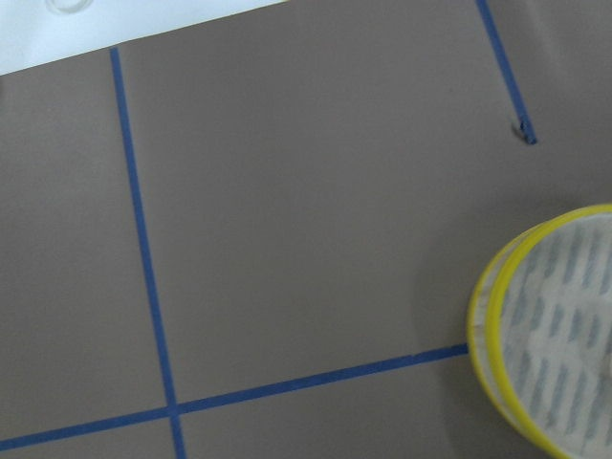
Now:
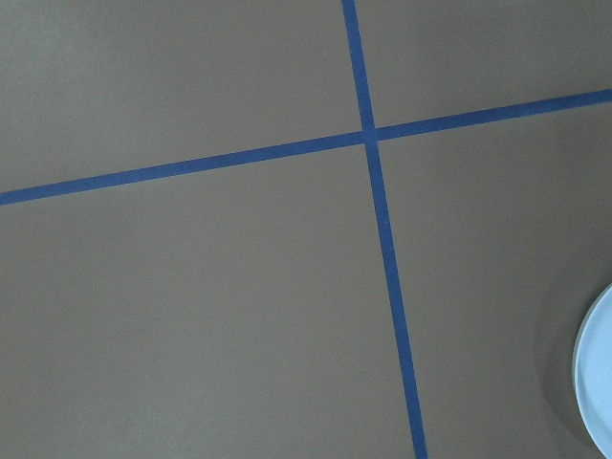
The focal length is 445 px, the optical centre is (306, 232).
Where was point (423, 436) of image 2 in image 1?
out of view
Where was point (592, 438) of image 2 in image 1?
out of view
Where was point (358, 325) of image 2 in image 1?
out of view
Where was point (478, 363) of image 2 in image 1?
out of view
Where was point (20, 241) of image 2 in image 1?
out of view
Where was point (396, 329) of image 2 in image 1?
out of view
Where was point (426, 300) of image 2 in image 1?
out of view
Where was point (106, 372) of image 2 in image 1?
out of view
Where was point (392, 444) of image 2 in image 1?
out of view
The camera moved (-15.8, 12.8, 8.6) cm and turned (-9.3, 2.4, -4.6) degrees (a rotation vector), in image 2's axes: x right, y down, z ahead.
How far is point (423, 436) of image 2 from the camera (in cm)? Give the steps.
Same point in image 1: out of view, so can't triangulate
Depth ~ 34.5 cm
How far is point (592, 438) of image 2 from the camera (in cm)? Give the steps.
Same point in image 1: out of view, so can't triangulate
Depth ~ 33.3 cm
